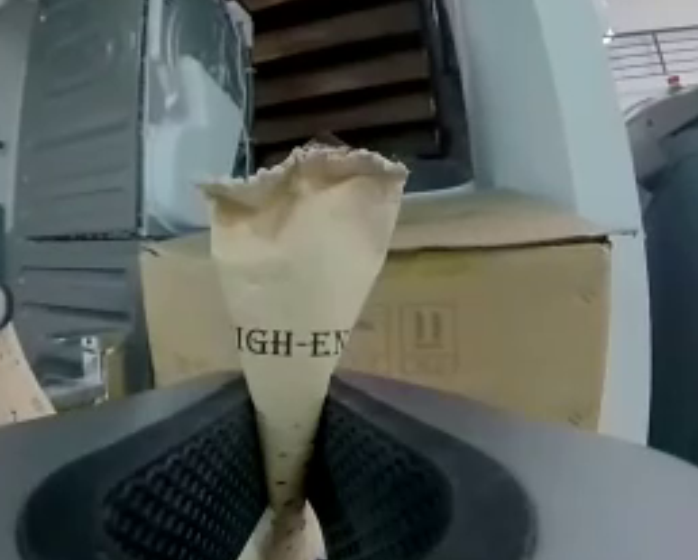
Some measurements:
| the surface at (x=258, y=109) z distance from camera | 2.070 metres. |
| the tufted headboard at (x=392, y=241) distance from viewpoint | No tufted headboard in view. |
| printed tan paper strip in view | Yes. |
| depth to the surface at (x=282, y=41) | 1.713 metres. |
